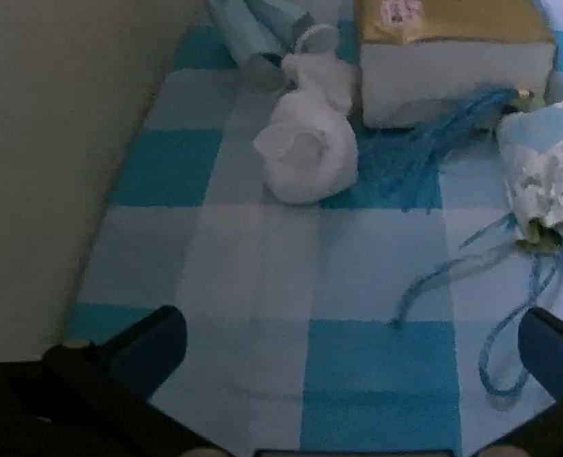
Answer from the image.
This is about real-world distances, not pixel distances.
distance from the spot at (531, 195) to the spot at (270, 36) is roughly 16.3 centimetres
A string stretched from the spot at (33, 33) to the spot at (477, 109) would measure 20.7 centimetres.
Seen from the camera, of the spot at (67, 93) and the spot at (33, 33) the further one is the spot at (67, 93).
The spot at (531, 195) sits 19.1 centimetres from the camera.
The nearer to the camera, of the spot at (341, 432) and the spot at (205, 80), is the spot at (341, 432).
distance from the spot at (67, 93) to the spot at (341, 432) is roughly 18.4 centimetres
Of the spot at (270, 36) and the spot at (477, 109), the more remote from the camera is the spot at (270, 36).
